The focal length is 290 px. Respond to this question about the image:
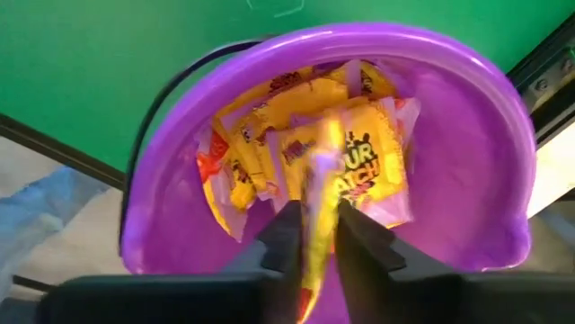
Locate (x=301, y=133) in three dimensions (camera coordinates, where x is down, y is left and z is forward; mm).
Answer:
(-15, -5, 157)

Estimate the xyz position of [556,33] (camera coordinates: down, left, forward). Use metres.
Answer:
(-0.100, -0.206, 0.225)

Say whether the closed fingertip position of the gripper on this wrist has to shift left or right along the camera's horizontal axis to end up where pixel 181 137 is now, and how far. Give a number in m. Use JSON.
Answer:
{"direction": "left", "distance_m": 0.046}

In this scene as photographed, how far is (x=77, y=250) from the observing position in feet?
4.25

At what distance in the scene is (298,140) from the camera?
0.520 feet

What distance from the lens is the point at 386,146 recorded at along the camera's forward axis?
16.1cm

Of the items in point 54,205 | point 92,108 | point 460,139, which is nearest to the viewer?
point 460,139

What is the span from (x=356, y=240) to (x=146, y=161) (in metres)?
0.07

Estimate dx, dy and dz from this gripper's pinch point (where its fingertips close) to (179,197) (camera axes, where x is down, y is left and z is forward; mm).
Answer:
(-2, 62, 23)

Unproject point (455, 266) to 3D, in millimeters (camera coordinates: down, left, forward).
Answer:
(54, -84, 150)

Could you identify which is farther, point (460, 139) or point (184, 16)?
point (184, 16)

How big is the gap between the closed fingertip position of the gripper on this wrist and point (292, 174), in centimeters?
6.0

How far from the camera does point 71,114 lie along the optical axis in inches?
8.40

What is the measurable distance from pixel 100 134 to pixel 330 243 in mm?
212

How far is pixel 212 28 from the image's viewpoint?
0.20 m

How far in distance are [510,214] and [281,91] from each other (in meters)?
0.12

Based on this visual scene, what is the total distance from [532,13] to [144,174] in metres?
0.28

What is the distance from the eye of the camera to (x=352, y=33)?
8.0 cm

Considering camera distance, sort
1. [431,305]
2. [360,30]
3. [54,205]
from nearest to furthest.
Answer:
[431,305], [360,30], [54,205]

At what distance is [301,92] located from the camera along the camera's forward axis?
15.9cm

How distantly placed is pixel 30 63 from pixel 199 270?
18.3 centimetres

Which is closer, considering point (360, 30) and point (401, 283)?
point (401, 283)

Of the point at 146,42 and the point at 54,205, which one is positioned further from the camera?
the point at 54,205

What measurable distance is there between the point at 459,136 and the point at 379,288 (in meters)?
0.10

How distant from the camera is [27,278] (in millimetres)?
1346

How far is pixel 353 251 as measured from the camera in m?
0.08

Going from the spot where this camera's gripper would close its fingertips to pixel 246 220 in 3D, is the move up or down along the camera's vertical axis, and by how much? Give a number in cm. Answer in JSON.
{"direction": "down", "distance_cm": 2.1}
